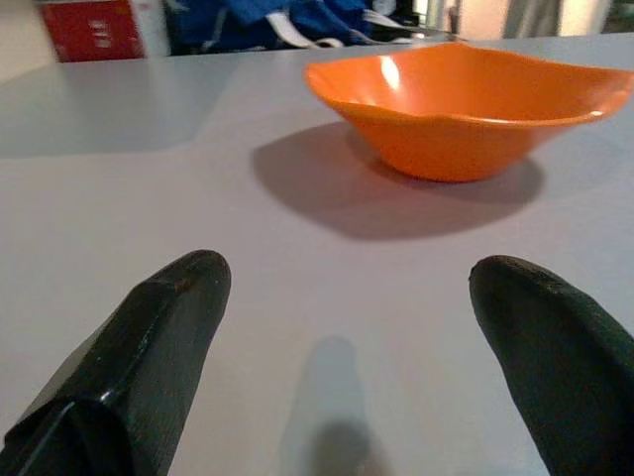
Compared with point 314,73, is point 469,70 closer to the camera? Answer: No.
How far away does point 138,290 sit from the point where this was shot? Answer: 7.5 cm.
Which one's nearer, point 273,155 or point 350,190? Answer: Point 350,190.
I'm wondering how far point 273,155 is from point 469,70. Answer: 17.4 cm.
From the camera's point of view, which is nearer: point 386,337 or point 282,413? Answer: Point 282,413.
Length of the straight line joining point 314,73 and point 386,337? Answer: 20.3 cm.
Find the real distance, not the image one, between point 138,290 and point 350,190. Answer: 19.6 cm.
